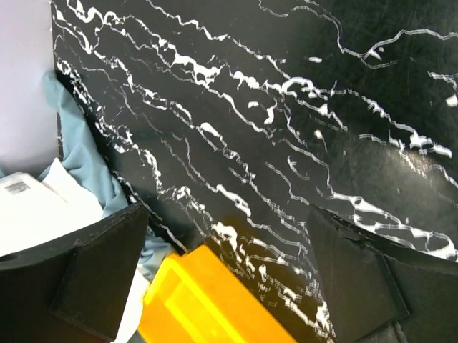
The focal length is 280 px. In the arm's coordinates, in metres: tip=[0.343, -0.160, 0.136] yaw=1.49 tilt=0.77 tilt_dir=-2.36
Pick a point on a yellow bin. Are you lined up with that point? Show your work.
Yellow bin: pixel (196, 314)
Where the gripper would land, going straight down: (313, 152)
Error right in the picture ≈ -0.159 m
Error up in the picture ≈ -0.313 m
Picture right, in the arm's axes = (cos(yaw), sin(yaw)) = (cos(1.49), sin(1.49)) = (0.081, 0.997)
Picture up, in the arm's axes = (-sin(yaw), cos(yaw)) = (-0.997, 0.081)
Move = error right · picture right + error up · picture up = -0.159 · (0.081, 0.997) + (-0.313) · (-0.997, 0.081) = (0.299, -0.184) m
Target = tip + move = (0.343, -0.160) + (0.299, -0.184) = (0.642, -0.344) m
Length of the move = √(0.299² + (-0.184)²) = 0.351 m
Lined up (within 0.02 m)? 0.351 ≥ 0.02, so no
